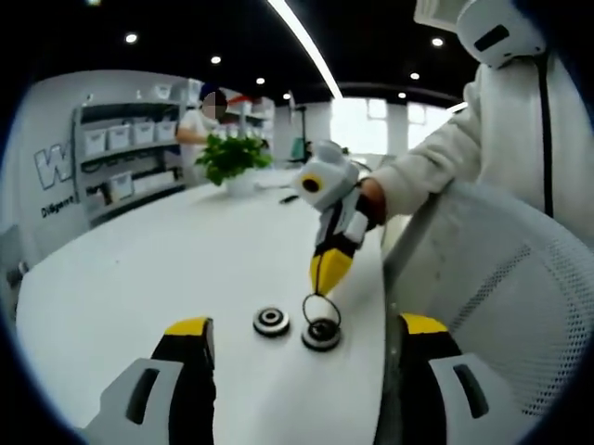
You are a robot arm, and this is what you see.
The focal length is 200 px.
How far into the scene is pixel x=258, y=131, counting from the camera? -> About 12.2 feet
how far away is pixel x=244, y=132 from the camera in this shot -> About 10.8 feet
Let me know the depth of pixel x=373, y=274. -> About 1.0 feet
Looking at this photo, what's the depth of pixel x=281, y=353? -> About 0.6 feet
